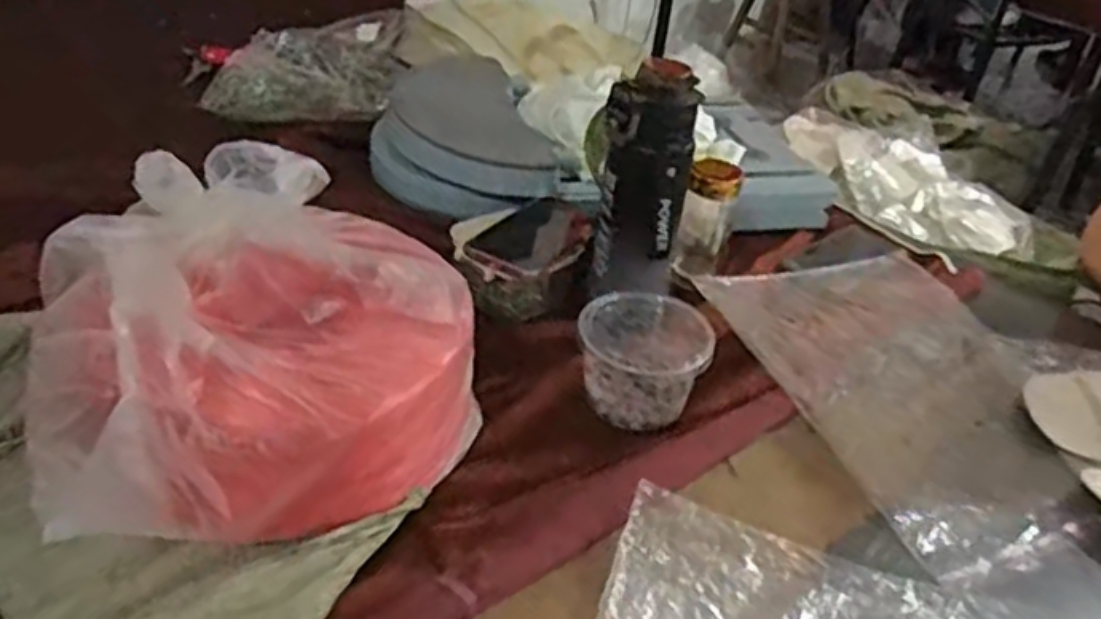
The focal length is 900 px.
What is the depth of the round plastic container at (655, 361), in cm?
80.0
